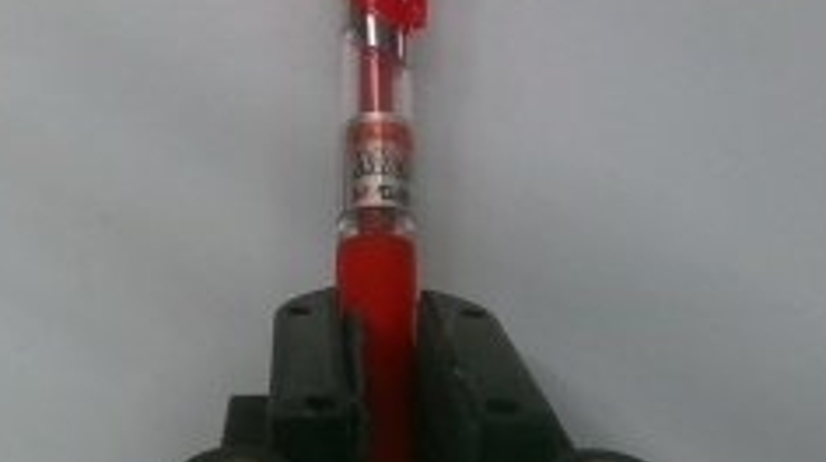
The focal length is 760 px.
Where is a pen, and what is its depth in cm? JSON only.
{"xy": [372, 253], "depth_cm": 10.3}
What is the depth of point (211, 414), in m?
0.123
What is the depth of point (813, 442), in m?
0.124
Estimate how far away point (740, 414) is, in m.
0.126
